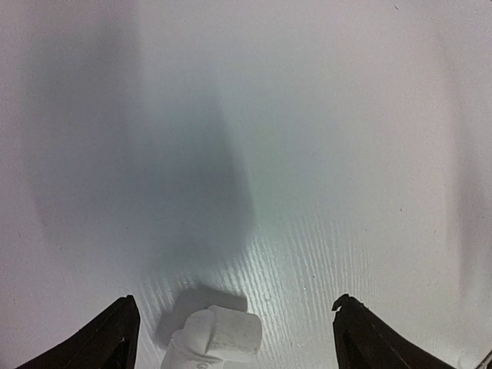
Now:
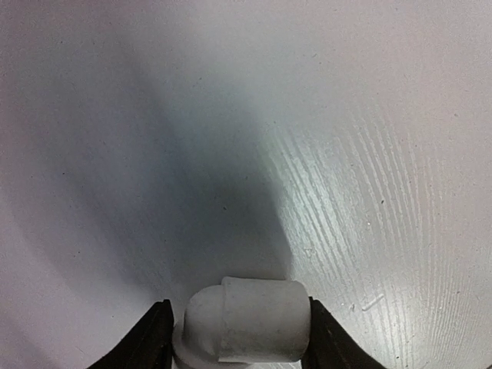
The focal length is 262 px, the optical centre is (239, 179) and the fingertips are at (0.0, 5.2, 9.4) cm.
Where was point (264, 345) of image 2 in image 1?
[236, 344]
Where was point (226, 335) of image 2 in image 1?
[216, 334]
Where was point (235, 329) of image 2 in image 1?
[221, 331]
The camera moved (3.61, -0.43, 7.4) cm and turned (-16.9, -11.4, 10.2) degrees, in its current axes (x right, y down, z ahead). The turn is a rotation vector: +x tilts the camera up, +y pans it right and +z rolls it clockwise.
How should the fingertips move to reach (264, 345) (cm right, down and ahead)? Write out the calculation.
In image 1: (236, 344)
Lens distortion: too large to triangulate
Estimated depth ≈ 7.4 cm
Right of the camera ≈ 0.8 cm
Down from the camera ≈ 5.5 cm
Offset = (right, down, depth) − fingertips = (0.8, 5.5, 7.4) − (0.0, 5.2, 9.4) = (0.8, 0.3, -2.0) cm
Is that point where the fingertips would close? yes
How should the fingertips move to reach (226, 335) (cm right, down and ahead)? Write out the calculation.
In image 1: (216, 334)
Lens distortion: too large to triangulate
Estimated depth ≈ 7.4 cm
Right of the camera ≈ -0.4 cm
Down from the camera ≈ 5.0 cm
Offset = (right, down, depth) − fingertips = (-0.4, 5.0, 7.4) − (0.0, 5.2, 9.4) = (-0.4, -0.2, -2.0) cm
Is that point where the fingertips would close? yes
